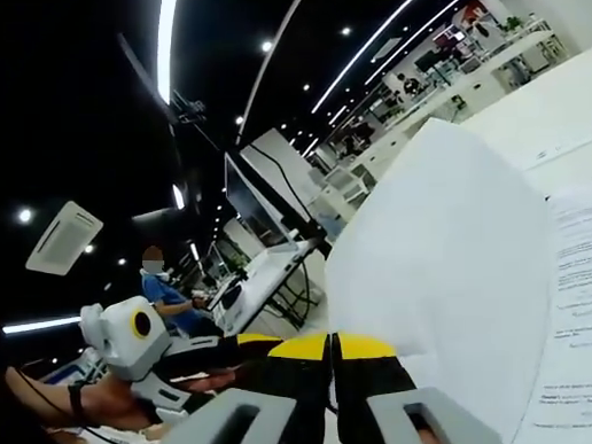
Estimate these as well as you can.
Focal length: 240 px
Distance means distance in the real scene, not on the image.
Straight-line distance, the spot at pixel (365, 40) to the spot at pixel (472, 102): 11.6ft.
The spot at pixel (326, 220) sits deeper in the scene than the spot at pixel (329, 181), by 2.0ft.
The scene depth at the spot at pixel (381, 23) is 11.1ft.
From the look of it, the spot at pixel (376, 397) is 0.2ft from the camera.
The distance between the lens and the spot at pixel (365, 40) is 12.5ft.
